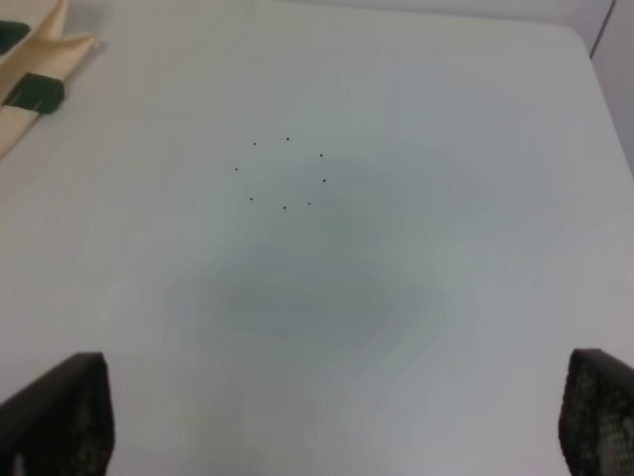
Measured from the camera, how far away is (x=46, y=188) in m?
0.48

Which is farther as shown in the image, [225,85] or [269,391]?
[225,85]

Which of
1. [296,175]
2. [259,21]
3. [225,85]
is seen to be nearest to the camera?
[296,175]

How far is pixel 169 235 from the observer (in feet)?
1.50

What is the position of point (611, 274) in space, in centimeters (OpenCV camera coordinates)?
(21.8, 2.6, 45.4)

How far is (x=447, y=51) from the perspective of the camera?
637mm

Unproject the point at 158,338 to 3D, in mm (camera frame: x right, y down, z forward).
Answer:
(-107, 66, 401)

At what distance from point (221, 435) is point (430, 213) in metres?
0.24

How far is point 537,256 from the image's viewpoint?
462mm

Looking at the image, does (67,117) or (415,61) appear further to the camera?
(415,61)

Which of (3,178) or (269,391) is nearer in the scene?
(269,391)

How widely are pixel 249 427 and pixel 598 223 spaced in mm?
318

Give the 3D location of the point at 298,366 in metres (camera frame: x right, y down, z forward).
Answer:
(-0.013, 0.083, 0.393)

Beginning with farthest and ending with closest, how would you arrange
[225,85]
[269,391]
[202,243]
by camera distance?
[225,85], [202,243], [269,391]

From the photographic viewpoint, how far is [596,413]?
0.11 m

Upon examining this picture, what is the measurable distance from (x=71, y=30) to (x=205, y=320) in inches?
15.23

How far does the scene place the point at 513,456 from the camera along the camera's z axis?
14.26 inches

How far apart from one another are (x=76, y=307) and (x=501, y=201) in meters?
0.34

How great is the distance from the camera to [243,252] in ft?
1.48

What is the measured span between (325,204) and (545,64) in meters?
0.31

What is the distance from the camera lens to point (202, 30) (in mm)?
638

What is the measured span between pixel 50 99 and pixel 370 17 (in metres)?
0.35

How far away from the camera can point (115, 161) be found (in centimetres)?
50.7
